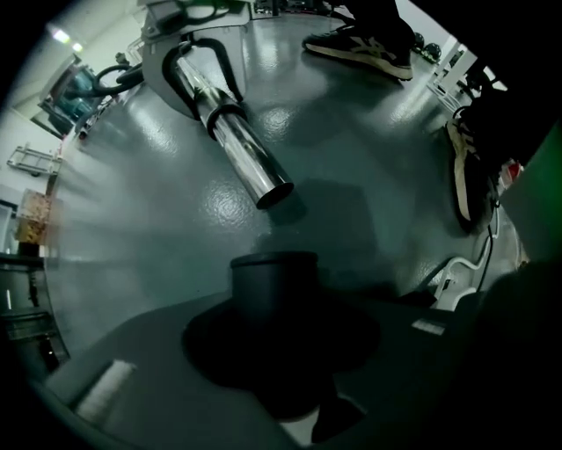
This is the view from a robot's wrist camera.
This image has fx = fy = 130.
Is point (294, 121) nearer to the camera than point (332, 245), or the other way round?
point (332, 245)
Estimate the camera's range to point (214, 173). In mm, please. Roughly is fine.
118 millimeters
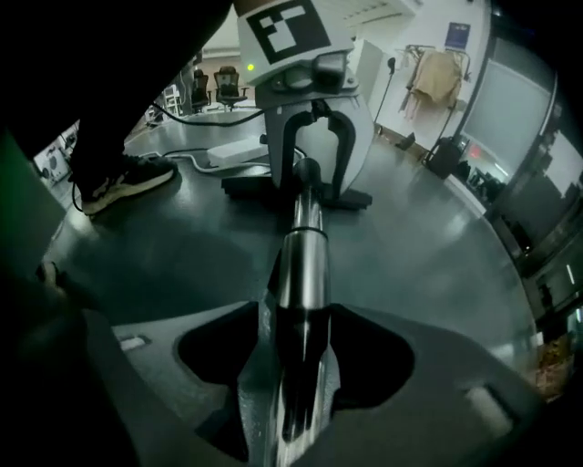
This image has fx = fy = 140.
Is point (333, 270) nearer to the camera than the floor nozzle @ (241, 185), or the other way round?
point (333, 270)
Estimate the camera's range to point (360, 280). In mm, please. Roughly is fine.
174 millimeters
